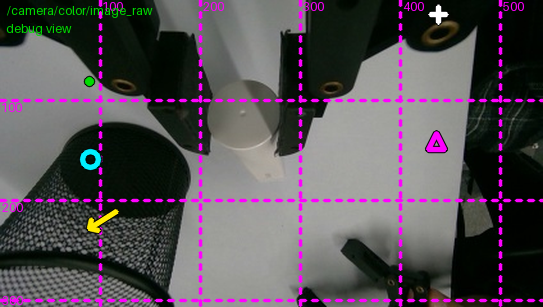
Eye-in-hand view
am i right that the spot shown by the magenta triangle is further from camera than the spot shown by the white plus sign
yes
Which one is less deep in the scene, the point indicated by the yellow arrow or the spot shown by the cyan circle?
the point indicated by the yellow arrow
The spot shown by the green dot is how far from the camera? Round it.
around 0.16 m
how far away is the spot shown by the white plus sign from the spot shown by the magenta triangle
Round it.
around 0.19 m
